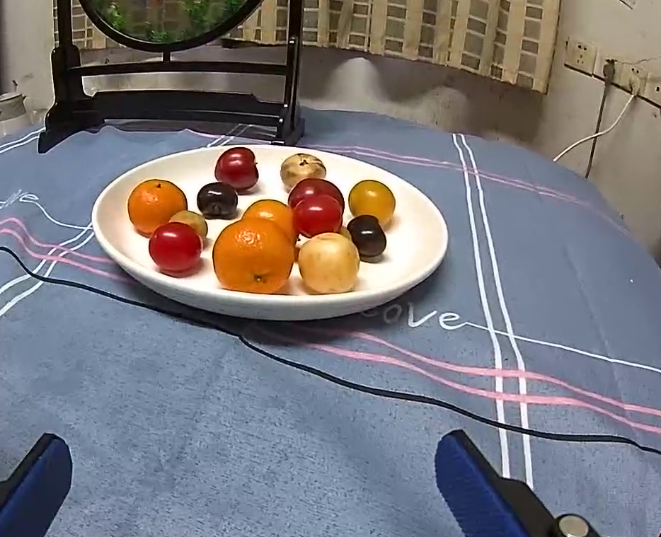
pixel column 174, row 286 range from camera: 20.7 cm
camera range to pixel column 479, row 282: 29.9 cm
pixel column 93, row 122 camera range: 57.2 cm
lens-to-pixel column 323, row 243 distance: 25.1 cm
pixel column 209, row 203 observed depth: 32.6 cm
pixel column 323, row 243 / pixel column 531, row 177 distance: 38.0 cm
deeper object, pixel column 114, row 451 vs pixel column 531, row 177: pixel column 531, row 177
